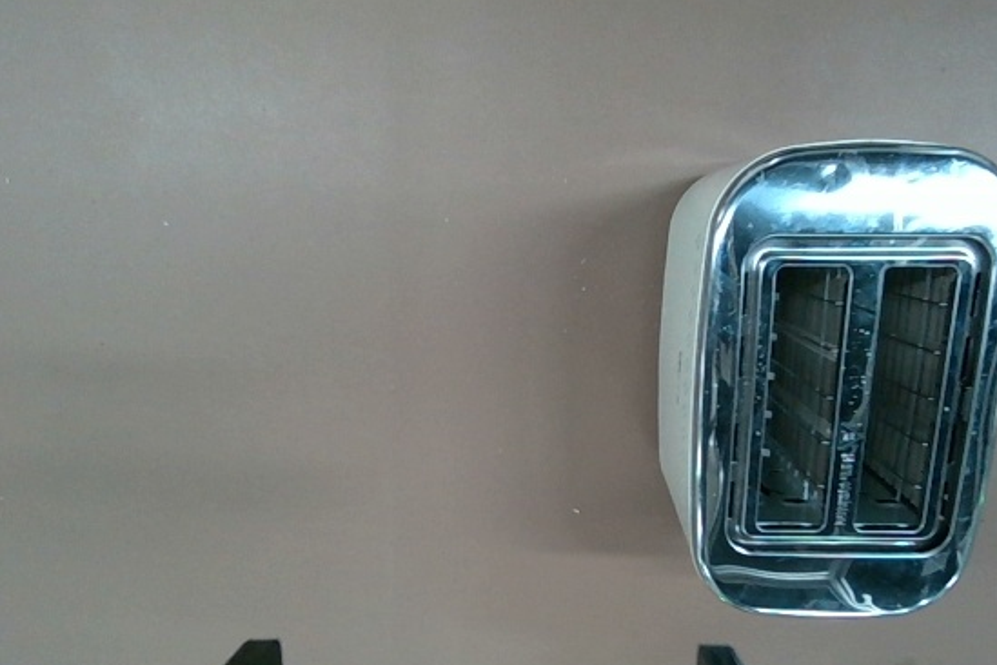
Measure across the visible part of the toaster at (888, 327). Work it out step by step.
True span ≈ 24.6 cm
Endpoints: (888, 140), (888, 615)
Span in the image = 615 - 140 = 475 px
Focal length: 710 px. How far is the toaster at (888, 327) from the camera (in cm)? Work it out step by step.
Depth = focal length · true span / span in the image = 710 · 24.6 / 475 = 36.8 cm
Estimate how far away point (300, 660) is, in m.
0.613
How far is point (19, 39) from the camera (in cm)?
49.4
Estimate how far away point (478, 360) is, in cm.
54.0
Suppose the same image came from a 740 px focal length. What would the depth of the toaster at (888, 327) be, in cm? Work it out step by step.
Depth = focal length · true span / span in the image = 740 · 24.6 / 475 = 38.3 cm
